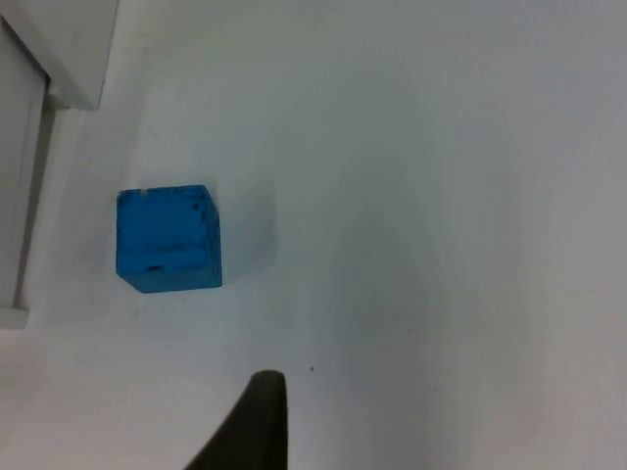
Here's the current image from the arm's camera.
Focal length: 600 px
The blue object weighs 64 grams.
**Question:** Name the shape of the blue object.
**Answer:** A cube.

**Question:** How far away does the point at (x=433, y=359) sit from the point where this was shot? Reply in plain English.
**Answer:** The image puts the point at (x=433, y=359) at a depth of 0.357 metres.

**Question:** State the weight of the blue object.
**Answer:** The blue object weighs 64 grams.

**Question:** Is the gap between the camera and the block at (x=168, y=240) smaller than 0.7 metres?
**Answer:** yes

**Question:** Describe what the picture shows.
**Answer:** A small blue cube sits on a plain pale surface, with white pieces at the upper left and a dark gripper finger poking in from the bottom edge.

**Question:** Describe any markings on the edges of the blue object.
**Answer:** It has dark, worn-looking marks along some of its edges.

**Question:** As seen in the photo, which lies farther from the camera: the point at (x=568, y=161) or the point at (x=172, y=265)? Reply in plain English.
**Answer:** Comparing the point at (x=568, y=161) with the point at (x=172, y=265), the object at greater depth is the point at (x=568, y=161).

